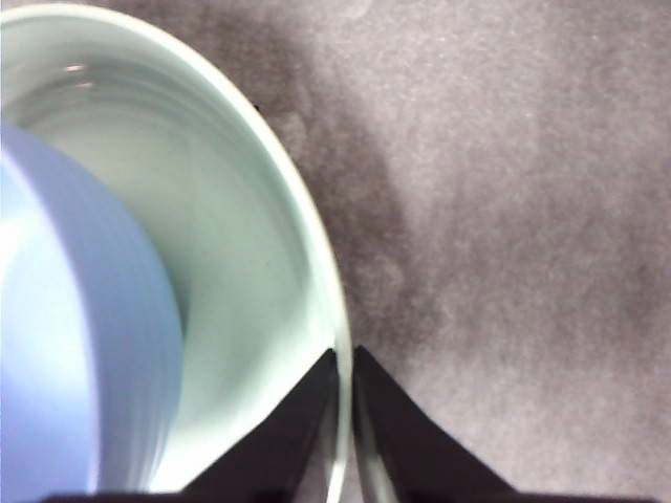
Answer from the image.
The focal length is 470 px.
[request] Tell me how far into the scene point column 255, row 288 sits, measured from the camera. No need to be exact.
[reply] ~14 cm
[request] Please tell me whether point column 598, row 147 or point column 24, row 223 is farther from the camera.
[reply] point column 24, row 223
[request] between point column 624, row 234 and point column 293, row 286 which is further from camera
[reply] point column 293, row 286
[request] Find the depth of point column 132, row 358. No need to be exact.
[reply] ~10 cm
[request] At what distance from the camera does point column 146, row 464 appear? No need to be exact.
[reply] ~11 cm
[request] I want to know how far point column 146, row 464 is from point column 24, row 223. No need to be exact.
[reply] ~11 cm
